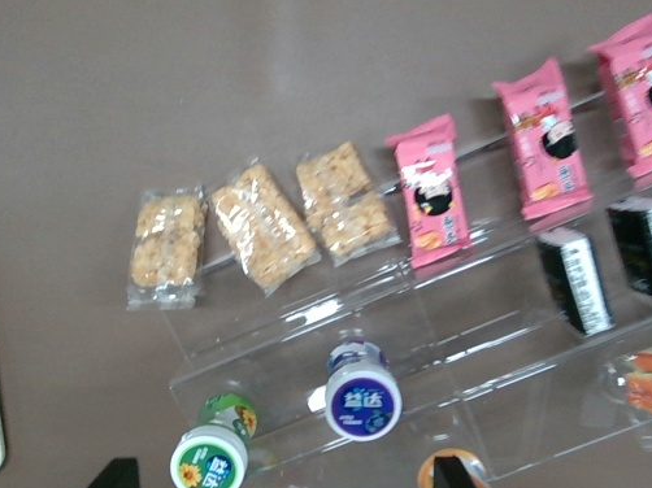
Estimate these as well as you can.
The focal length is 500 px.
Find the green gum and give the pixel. (213, 461)
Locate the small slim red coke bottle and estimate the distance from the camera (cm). The camera can't see the small slim red coke bottle from here.
